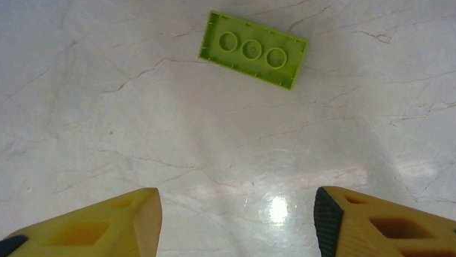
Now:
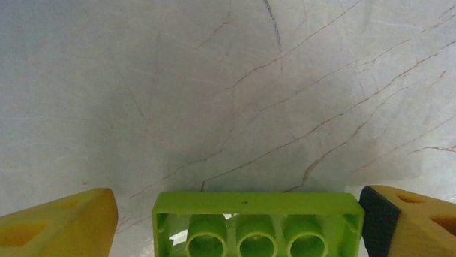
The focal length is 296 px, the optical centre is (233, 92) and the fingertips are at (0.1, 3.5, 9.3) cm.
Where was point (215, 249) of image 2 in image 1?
[232, 44]
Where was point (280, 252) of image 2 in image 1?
[262, 54]
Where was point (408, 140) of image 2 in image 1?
[351, 23]
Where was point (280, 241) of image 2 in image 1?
[263, 48]
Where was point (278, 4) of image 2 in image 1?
out of view
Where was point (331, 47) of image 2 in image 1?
out of view
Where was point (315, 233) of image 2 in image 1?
[282, 50]
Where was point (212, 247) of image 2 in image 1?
[231, 43]
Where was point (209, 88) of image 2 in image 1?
out of view
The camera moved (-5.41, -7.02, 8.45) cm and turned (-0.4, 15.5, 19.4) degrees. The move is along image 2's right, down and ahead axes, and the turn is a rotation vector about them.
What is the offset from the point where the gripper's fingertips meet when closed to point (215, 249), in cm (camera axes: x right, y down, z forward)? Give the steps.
In image 1: (232, 44)
Lens distortion: small
Without the rotation = (232, 44) rotated by (0.4, -15.5, -19.4) degrees = (134, 57)
Disparity in y = 57 − 249 = -192 px
Pixels from centre = 57 − 92 = -35 px
Depth = (focal length × move down − pixels from centre × move ahead) ÷ disparity = (296 × (-7.02) − (-35) × 8.45) ÷ (-192) = (-2077.92 − (-295.75)) ÷ (-192) = -1782.17 ÷ (-192) = 9.3 cm
Right of the camera = (x − centre x) × depth ÷ focal length = (215 − 233) × 9.3 ÷ 296 = -0.6 cm
Down from the camera = (y − centre y) × depth ÷ focal length = (249 − 92) × 9.3 ÷ 296 = 4.9 cm
Offset = (right, down, depth) − fingertips = (-0.6, 4.9, 9.3) − (0.1, 3.5, 9.3) = (-0.7, 1.4, 0.0) cm
If I closed now, would that point be between the fingertips? maybe
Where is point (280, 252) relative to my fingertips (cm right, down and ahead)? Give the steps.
In image 1: (262, 54)
Lens distortion: small
Without the rotation = (262, 54) rotated by (0.4, -15.5, -19.4) degrees = (168, 57)
Disparity in y = 57 − 252 = -195 px
Pixels from centre = 57 − 92 = -35 px
Depth = (focal length × move down − pixels from centre × move ahead) ÷ disparity = (296 × (-7.02) − (-35) × 8.45) ÷ (-195) = (-2077.92 − (-295.75)) ÷ (-195) = -1782.17 ÷ (-195) = 9.1 cm
Right of the camera = (x − centre x) × depth ÷ focal length = (280 − 233) × 9.1 ÷ 296 = 1.4 cm
Down from the camera = (y − centre y) × depth ÷ focal length = (252 − 92) × 9.1 ÷ 296 = 4.9 cm
Offset = (right, down, depth) − fingertips = (1.4, 4.9, 9.1) − (0.1, 3.5, 9.3) = (1.3, 1.4, -0.2) cm
If I closed now, would that point be between the fingertips? maybe
